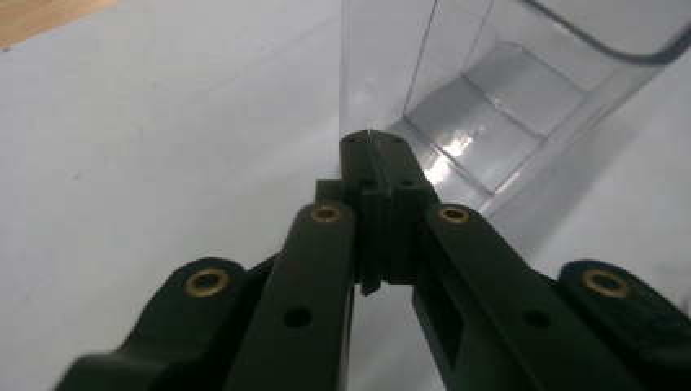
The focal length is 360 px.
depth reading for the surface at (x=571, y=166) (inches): 6.1
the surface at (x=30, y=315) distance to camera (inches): 4.8
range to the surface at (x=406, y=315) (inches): 5.0
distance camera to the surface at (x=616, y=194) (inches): 5.9
